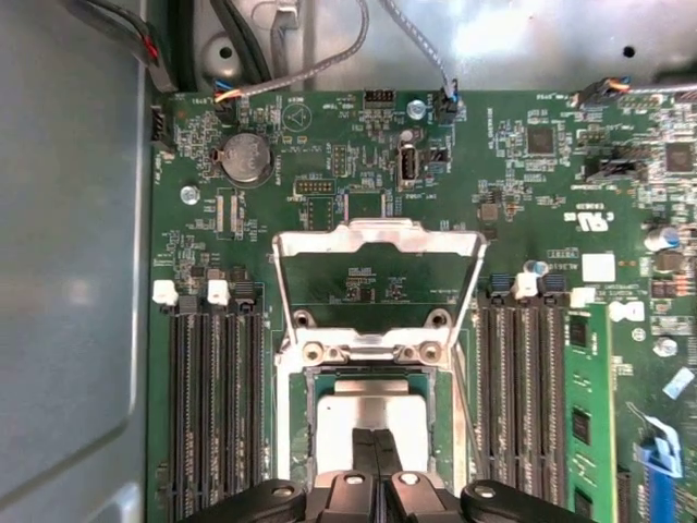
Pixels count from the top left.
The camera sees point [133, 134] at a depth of 17.0cm.
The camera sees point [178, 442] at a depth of 17.1cm.
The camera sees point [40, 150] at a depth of 11.9cm.
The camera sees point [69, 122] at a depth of 13.1cm.
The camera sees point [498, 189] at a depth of 17.8cm.
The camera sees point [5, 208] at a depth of 10.6cm.
